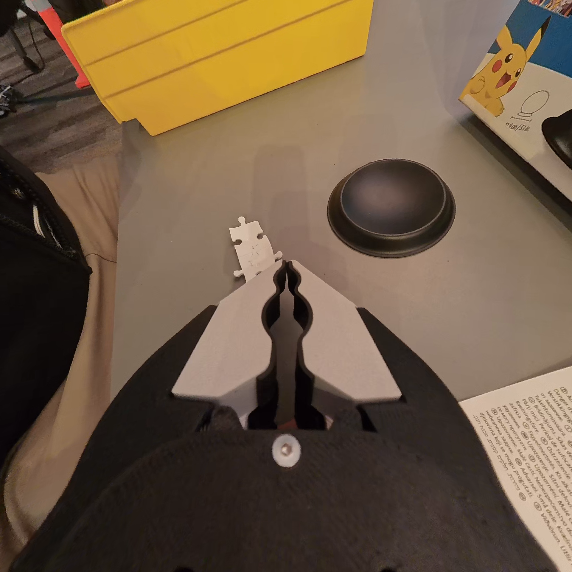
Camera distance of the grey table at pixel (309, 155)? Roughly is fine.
227 mm
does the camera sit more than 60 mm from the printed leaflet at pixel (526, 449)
yes
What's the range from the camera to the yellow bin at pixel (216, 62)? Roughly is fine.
240 mm
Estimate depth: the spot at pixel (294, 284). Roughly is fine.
123 mm
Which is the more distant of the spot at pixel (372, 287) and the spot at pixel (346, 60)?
the spot at pixel (346, 60)
